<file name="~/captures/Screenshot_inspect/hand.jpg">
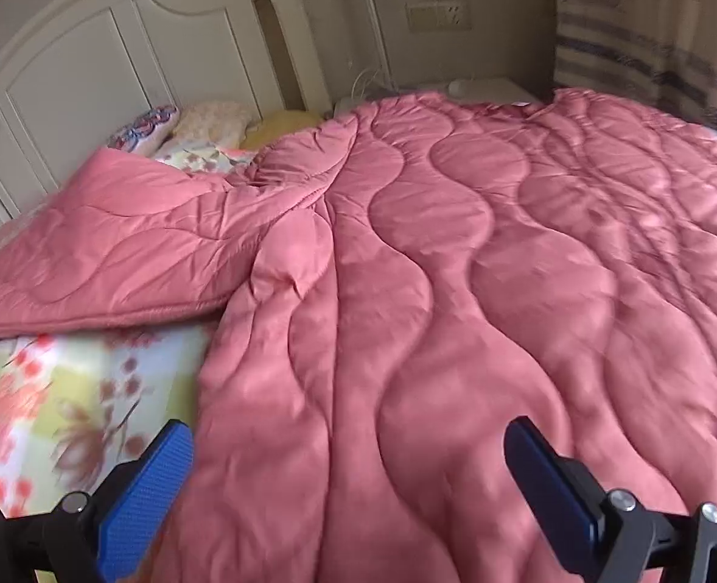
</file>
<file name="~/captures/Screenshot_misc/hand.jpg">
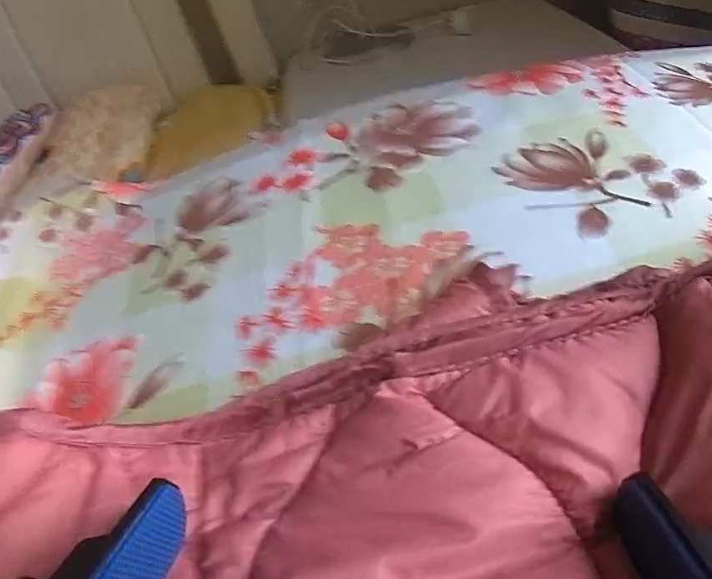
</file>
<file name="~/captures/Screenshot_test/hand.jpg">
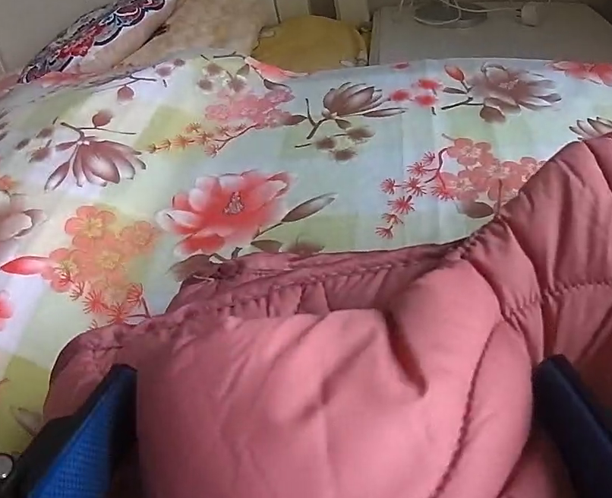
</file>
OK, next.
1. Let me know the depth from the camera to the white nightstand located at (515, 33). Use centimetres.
Roughly 72.5 cm.
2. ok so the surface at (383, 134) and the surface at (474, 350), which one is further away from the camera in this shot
The surface at (383, 134).
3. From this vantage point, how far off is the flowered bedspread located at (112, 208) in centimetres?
Roughly 27.4 cm.
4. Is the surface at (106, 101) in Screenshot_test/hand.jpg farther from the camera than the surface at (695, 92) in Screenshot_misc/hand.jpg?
Yes.
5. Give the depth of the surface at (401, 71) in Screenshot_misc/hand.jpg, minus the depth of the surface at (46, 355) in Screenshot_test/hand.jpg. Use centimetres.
50.4 cm.
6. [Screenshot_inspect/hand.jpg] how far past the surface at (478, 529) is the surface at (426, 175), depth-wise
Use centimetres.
Roughly 14.0 cm.
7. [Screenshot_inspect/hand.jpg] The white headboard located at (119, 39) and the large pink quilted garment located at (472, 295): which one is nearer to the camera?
The large pink quilted garment.
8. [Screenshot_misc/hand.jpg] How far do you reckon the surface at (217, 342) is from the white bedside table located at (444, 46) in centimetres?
Roughly 68.4 cm.
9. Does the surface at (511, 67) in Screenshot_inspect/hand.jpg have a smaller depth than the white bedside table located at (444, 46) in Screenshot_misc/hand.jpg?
No.
